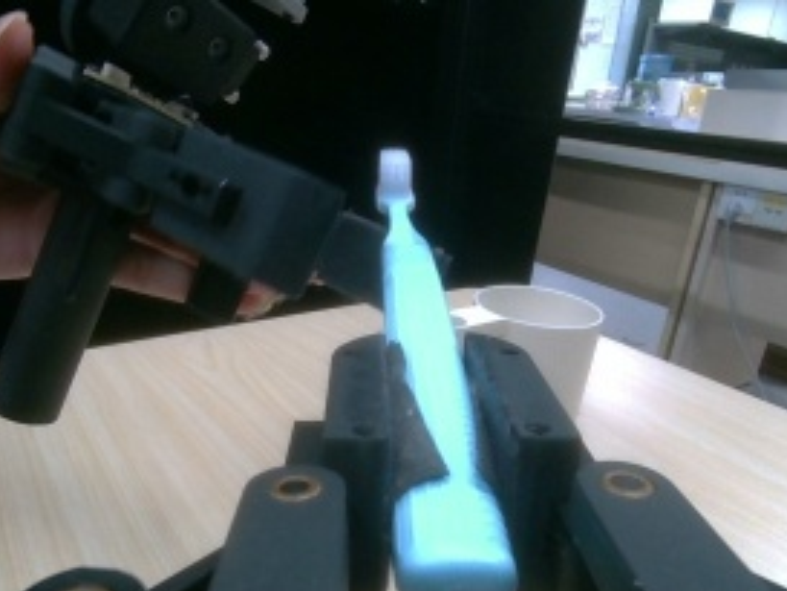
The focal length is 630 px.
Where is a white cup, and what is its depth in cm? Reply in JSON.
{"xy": [505, 321], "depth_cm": 32.7}
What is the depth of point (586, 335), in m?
0.33
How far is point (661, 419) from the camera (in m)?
0.45
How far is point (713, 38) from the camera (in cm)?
370.0
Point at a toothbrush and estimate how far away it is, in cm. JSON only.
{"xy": [456, 572], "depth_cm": 6.6}
